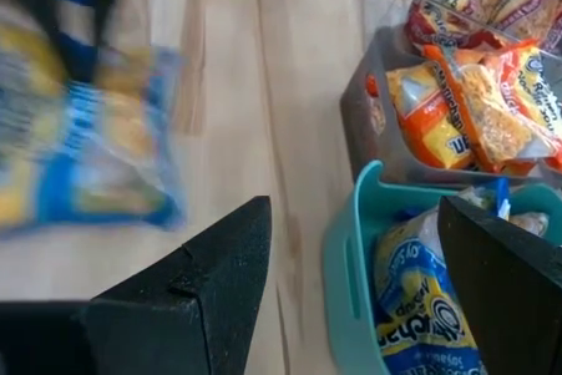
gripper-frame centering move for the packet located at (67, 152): left 6.7 in and down 1.3 in
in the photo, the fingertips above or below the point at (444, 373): above
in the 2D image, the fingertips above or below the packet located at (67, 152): below
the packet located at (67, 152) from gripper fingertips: 8.6 in
